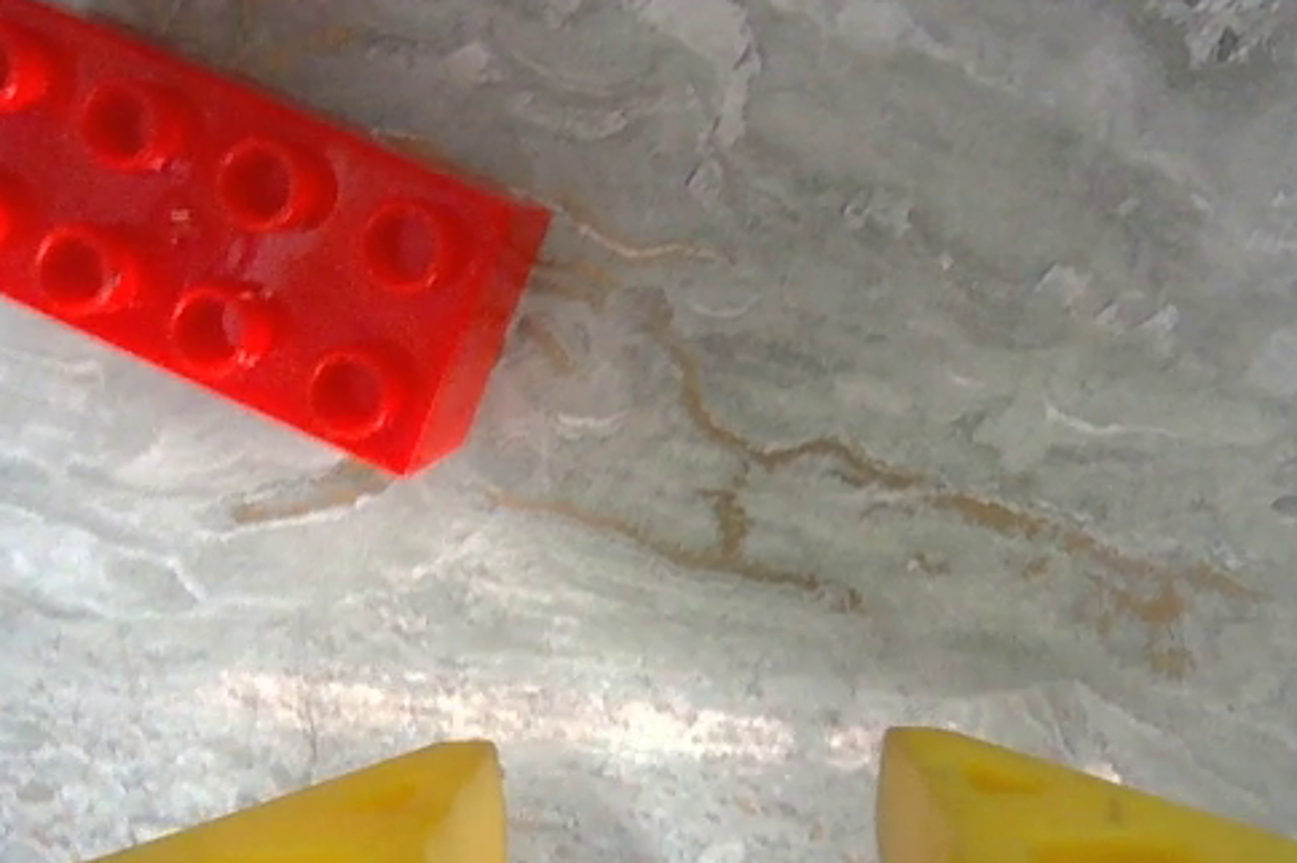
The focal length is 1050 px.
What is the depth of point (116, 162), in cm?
10.6
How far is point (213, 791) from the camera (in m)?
0.141
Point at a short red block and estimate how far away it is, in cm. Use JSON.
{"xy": [223, 234], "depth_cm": 10.8}
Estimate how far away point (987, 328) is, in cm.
12.1
